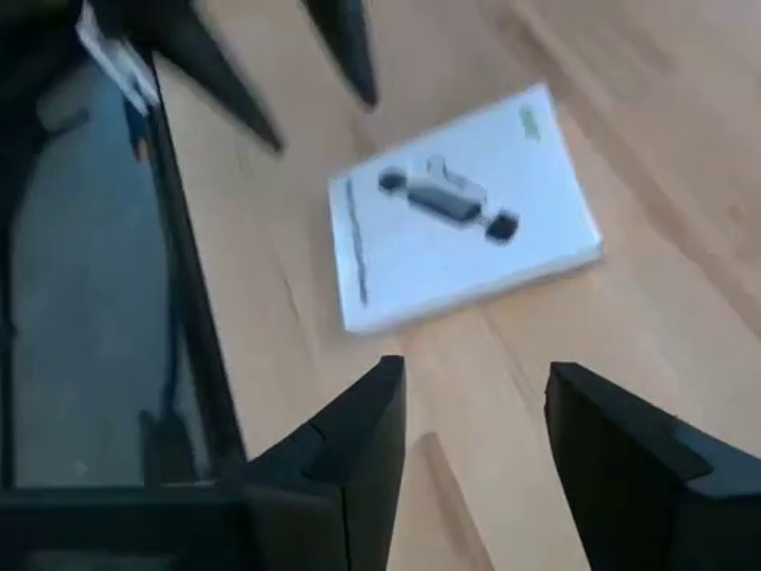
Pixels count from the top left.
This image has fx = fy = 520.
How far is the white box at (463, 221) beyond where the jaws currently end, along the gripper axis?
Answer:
0.127 meters
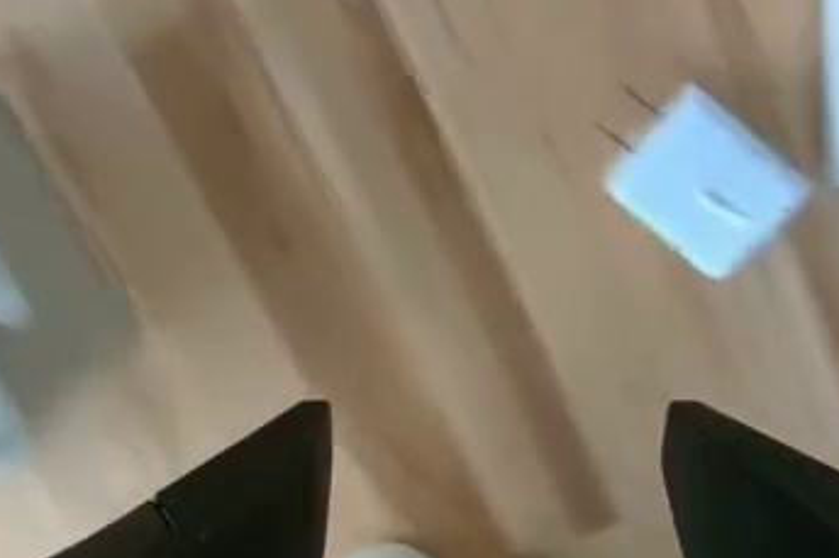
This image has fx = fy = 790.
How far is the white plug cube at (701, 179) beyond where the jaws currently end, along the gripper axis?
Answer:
0.126 meters
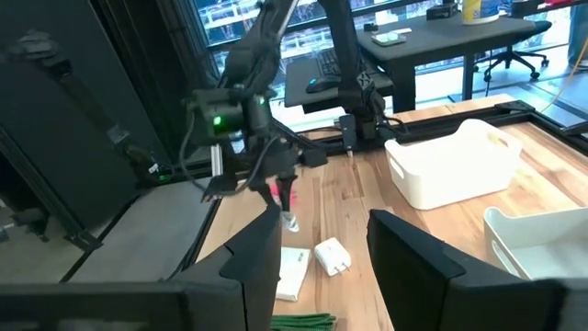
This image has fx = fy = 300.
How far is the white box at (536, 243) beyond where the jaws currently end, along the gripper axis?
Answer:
0.244 meters
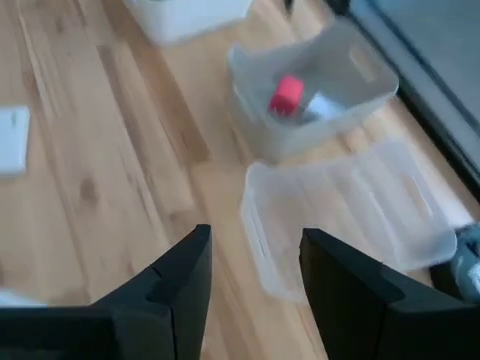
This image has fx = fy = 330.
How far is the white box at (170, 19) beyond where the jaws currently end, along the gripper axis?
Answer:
0.405 meters
